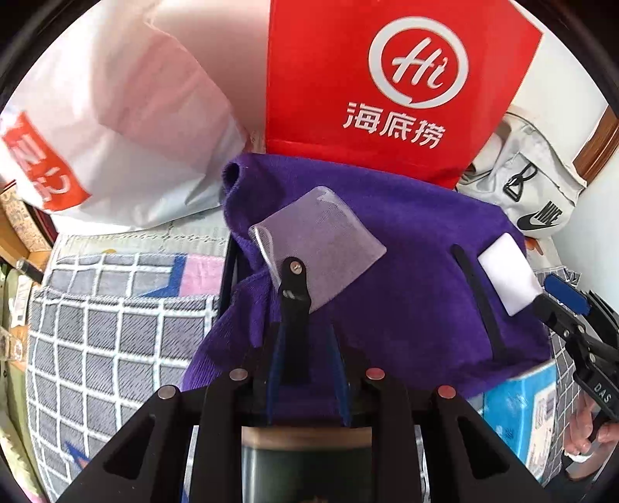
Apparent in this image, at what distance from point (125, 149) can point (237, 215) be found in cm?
9.2

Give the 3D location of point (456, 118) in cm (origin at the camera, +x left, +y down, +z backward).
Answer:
(-13.8, -13.7, -15.1)

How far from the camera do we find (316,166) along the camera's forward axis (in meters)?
0.208

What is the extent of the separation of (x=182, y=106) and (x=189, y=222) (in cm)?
11.0

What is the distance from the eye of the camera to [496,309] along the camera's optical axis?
0.197 m

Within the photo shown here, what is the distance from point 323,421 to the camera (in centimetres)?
10.1

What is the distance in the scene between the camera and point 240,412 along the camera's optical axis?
0.064 m

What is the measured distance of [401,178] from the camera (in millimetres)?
218

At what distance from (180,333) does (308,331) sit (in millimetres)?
97

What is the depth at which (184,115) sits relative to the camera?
0.393ft

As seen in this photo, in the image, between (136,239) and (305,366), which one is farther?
(136,239)

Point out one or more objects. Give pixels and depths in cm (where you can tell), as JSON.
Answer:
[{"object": "blue box", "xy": [518, 414]}, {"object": "red paper bag", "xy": [390, 85], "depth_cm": 13.5}, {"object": "checked grey blanket", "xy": [104, 348]}, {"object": "black watch strap", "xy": [479, 301], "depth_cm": 20.0}, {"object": "purple towel", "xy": [405, 278], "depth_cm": 20.1}, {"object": "white foam block", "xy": [506, 274], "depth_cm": 19.0}]

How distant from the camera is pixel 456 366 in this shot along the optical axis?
0.171 meters

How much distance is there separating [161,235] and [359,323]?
0.190m

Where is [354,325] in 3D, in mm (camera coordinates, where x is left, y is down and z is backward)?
(-38, 43, -176)

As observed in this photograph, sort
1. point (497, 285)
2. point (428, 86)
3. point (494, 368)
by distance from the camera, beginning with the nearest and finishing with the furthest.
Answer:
1. point (428, 86)
2. point (494, 368)
3. point (497, 285)

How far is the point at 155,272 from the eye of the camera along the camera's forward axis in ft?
0.571

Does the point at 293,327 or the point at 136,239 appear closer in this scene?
the point at 293,327
